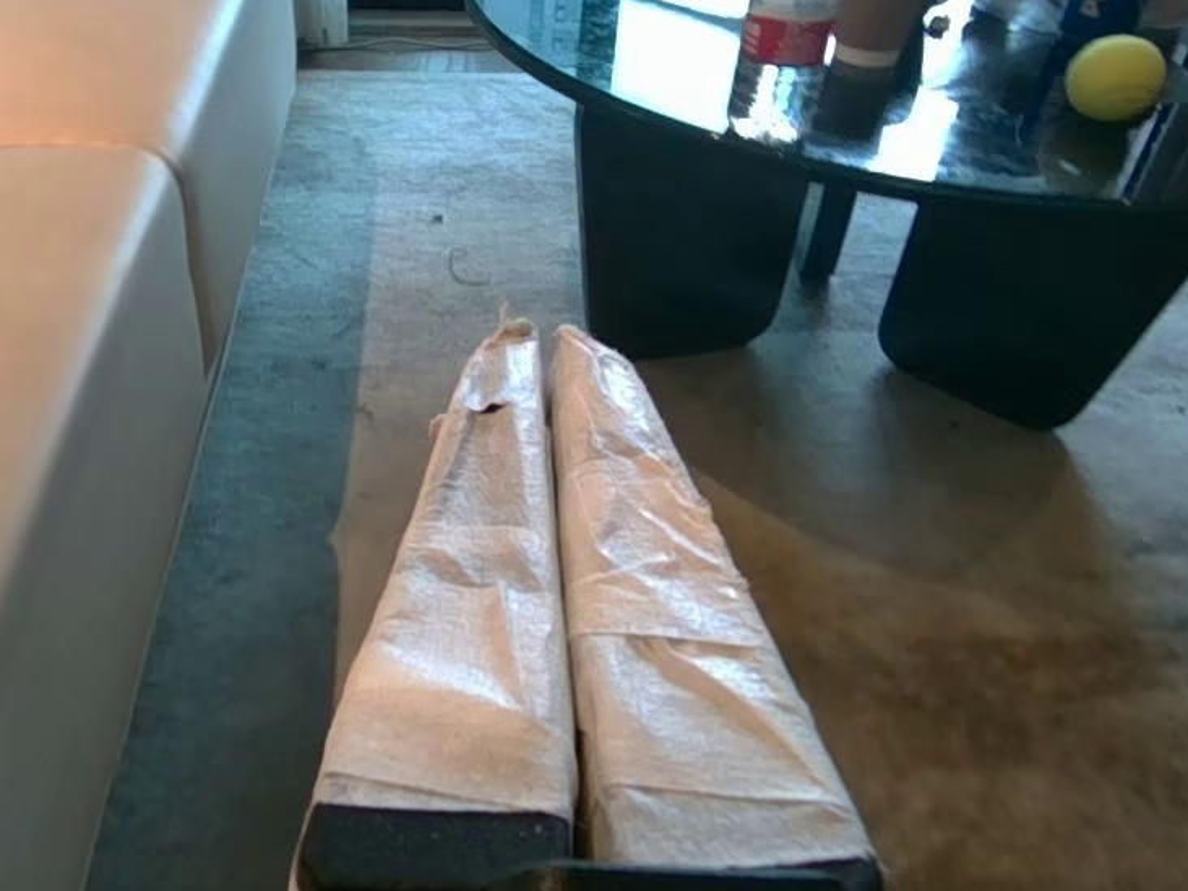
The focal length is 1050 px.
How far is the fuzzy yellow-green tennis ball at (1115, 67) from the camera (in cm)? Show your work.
Actual size ≈ 6.8 cm
Edges: (1115, 34), (1115, 120)
Size in pixels = 120 - 34 = 86 px
Distance = focal length × actual size / size in pixels = 1050 × 6.8 / 86 = 83.0 cm
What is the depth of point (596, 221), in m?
1.19
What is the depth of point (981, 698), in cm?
94.5
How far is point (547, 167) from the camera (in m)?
1.75
